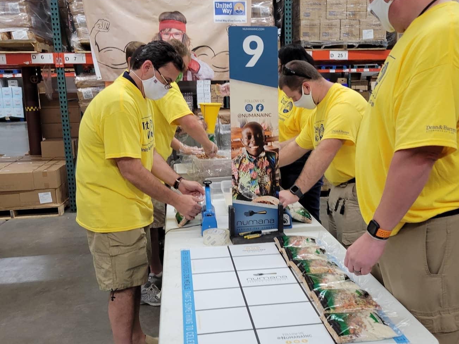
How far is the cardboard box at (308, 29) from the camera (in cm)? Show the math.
Edges: (293, 30), (320, 30)
Actual size ≈ 30.1 cm
Size in pixels = 320 − 293 = 27 px
Focal length ≈ 450 px
Depth = focal length × actual size / size in pixels = 450 × 30.1 / 27 = 501.7 cm
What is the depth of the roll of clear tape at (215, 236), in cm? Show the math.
Edges: (202, 237), (229, 236)
Actual size ≈ 11.4 cm
Size in pixels = √((229 − 202)² + (237 − 236)²) = 27 px
Depth = focal length × actual size / size in pixels = 450 × 11.4 / 27 = 190.0 cm
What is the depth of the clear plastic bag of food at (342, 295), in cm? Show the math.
Edges: (315, 301), (370, 295)
Actual size ≈ 16.1 cm
Size in pixels = √((370 − 315)² + (301 − 295)²) = 55 px
Depth = focal length × actual size / size in pixels = 450 × 16.1 / 55 = 131.7 cm
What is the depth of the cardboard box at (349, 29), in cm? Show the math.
Edges: (348, 19), (348, 42)
Actual size ≈ 25.8 cm
Size in pixels = 42 − 19 = 23 px
Depth = focal length × actual size / size in pixels = 450 × 25.8 / 23 = 504.8 cm
